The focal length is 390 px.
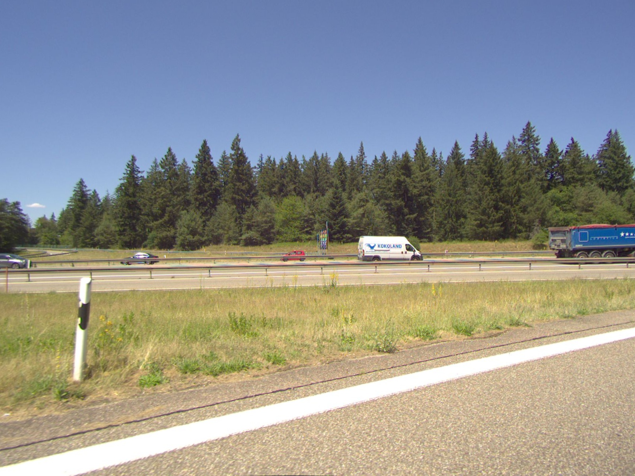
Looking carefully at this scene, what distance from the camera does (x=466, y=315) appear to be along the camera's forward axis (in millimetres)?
7984

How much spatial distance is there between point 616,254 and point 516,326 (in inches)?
1270

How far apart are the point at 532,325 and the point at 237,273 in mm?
24302

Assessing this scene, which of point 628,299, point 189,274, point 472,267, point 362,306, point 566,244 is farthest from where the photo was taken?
point 566,244

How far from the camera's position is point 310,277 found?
23.5m

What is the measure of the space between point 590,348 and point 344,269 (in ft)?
84.6

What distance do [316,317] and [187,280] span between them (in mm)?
17090

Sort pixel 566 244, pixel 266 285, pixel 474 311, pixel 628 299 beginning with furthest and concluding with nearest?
pixel 566 244
pixel 266 285
pixel 628 299
pixel 474 311

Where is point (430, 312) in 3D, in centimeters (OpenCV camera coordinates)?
(216, 139, 765)

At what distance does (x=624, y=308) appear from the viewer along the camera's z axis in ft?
30.6

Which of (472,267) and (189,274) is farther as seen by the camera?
(472,267)

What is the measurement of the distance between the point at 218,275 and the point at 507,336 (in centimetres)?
2109

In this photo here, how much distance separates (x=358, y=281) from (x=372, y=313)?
1175 centimetres

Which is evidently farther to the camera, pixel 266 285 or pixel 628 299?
pixel 266 285

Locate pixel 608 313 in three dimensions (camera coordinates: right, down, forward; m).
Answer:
(6.10, 1.54, 8.59)

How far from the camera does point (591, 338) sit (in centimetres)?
636

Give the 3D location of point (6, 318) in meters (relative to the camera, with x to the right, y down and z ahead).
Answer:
(-6.13, 1.53, 7.34)

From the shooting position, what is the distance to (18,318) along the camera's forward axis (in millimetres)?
7490

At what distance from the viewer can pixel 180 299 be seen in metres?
11.4

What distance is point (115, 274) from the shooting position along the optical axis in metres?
29.4

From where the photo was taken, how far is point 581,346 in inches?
228

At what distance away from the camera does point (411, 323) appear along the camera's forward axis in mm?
6901

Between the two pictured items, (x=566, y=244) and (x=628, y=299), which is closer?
(x=628, y=299)
